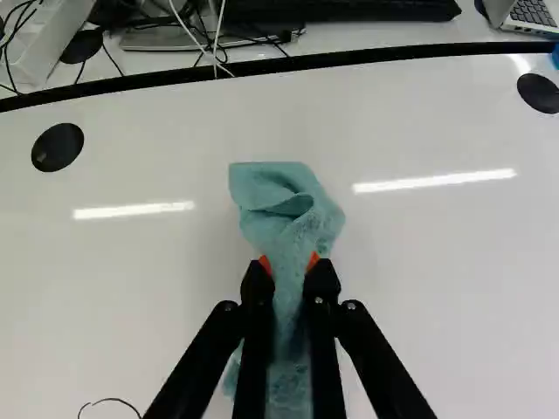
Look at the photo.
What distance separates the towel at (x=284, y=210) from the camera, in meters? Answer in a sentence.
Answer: The towel at (x=284, y=210) appears at a camera distance of 0.169 m.
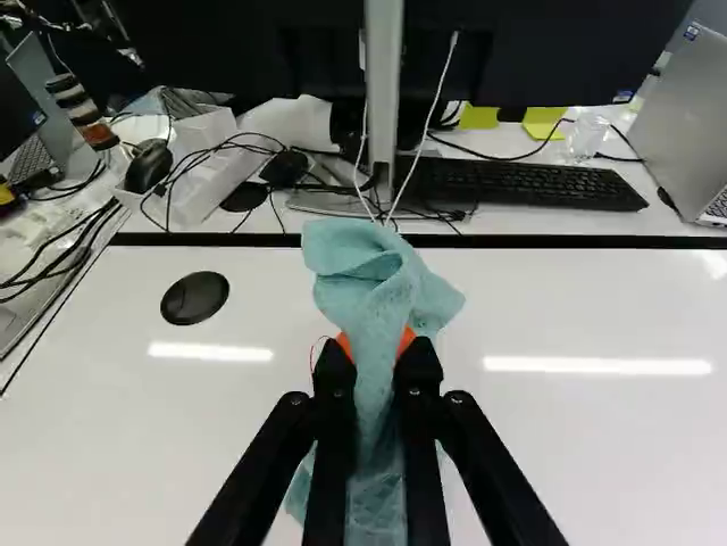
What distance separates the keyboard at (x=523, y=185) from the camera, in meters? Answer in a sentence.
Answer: The keyboard at (x=523, y=185) appears at a camera distance of 0.475 m.
